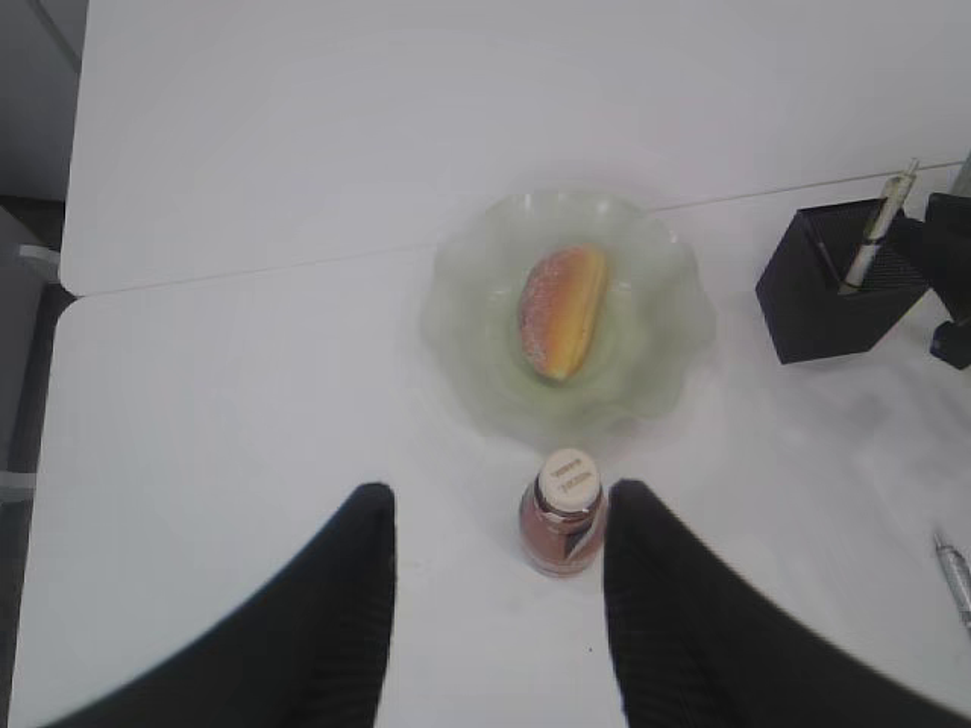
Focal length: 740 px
How long do you think the bread at pixel (x=562, y=296) is?
about 10.6 cm
What's the minimum gripper opening that fits around the bread at pixel (x=562, y=296)?
about 5.7 cm
Could you estimate how far the pale green plate at pixel (x=656, y=322) is from the camera?
about 59.1 cm
How wide is the pale green plate at pixel (x=656, y=322), so I know how far to open the claw?
about 21.0 cm
